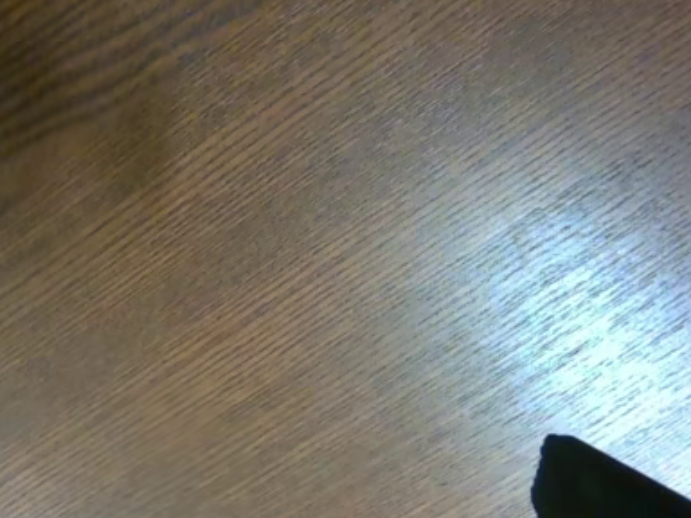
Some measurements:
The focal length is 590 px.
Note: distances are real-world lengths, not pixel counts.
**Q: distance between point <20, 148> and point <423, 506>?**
0.188 metres

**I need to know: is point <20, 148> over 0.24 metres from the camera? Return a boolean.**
false

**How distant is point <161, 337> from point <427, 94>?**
0.114 metres

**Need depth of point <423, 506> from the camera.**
0.225 metres

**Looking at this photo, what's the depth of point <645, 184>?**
0.203 metres

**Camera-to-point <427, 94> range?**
0.182 metres

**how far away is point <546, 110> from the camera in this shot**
0.190 metres

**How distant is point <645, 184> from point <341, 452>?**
0.135 metres

